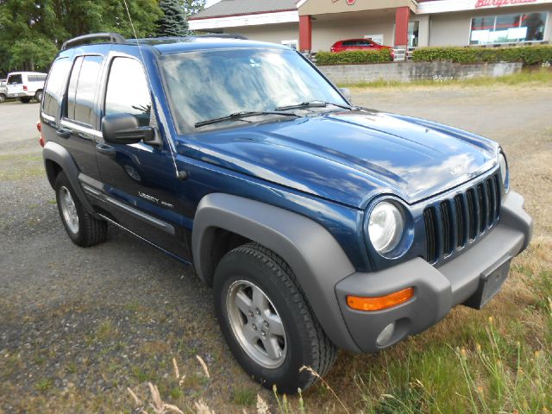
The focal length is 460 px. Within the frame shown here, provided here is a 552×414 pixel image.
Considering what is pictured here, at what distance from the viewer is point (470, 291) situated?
7.49 ft

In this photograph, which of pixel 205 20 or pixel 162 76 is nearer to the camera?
pixel 162 76

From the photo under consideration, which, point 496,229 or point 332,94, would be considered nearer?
point 496,229

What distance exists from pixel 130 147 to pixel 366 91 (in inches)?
699

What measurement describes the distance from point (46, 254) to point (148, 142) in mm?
2392

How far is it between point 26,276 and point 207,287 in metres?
1.73

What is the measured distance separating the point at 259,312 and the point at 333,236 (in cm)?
70

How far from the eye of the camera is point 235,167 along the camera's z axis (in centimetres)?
245

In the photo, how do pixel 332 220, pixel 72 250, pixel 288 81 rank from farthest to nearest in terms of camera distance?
pixel 72 250, pixel 288 81, pixel 332 220

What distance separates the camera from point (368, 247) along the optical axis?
200 cm

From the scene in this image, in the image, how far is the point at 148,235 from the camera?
3398 millimetres

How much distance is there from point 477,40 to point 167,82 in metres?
28.2

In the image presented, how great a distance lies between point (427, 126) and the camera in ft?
10.3

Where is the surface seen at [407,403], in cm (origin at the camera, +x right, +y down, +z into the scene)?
(64, 95, 222)

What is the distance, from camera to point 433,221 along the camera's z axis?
2.24 meters

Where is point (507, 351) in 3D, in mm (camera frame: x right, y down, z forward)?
(1276, 796, 2521)

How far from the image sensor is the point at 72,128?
4.02m

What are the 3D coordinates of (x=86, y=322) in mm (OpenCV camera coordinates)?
(-1380, 839, 3334)

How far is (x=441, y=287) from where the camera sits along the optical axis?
6.75ft

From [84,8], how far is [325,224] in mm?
33351

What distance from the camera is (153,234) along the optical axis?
3.32 metres

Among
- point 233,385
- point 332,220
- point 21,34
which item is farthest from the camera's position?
point 21,34

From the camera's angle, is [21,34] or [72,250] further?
[21,34]
